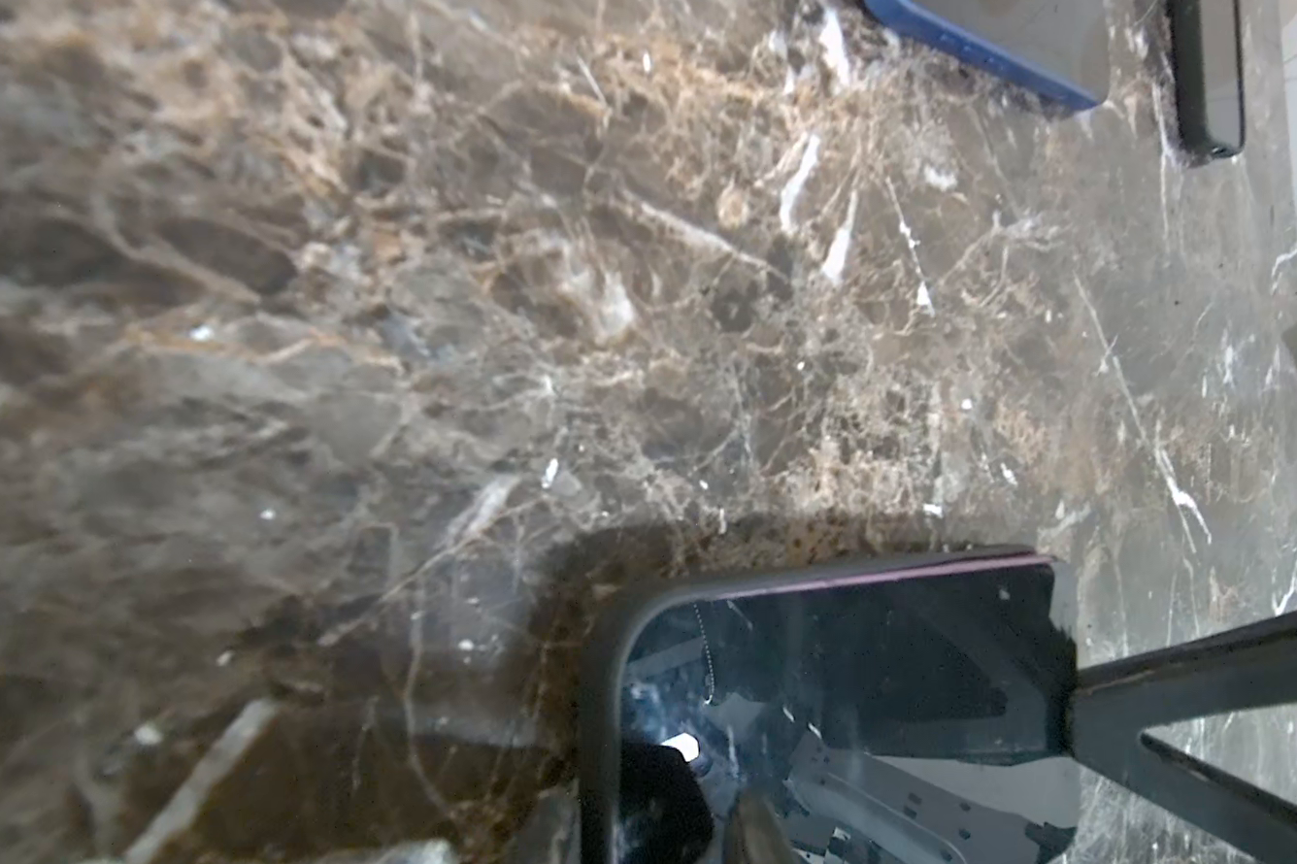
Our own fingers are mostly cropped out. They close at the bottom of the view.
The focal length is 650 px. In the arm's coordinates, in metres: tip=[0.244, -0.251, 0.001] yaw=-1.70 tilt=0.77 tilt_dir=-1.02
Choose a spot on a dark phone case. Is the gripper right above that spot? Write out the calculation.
Dark phone case: pixel (1212, 144)
Spot straight below the gripper: (641, 839)
Gap right in the image ≈ 0.339 m
Gap up in the image ≈ 0.185 m
Image right, in the arm's axes = (cos(yaw), sin(yaw)) = (cos(-1.70), sin(-1.70)) = (-0.129, -0.992)
Image up, in the arm's axes = (-sin(yaw), cos(yaw)) = (0.992, -0.129)
Move = gap right · image right + gap up · image up = 0.339 · (-0.129, -0.992) + 0.185 · (0.992, -0.129) = (0.140, -0.360) m
New position = tip + move = (0.244, -0.251) + (0.140, -0.360) = (0.384, -0.611) m
Length of the move = √(0.140² + (-0.360)²) = 0.386 m
Lined up (within 0.02 m)? 0.386 ≥ 0.02, so no
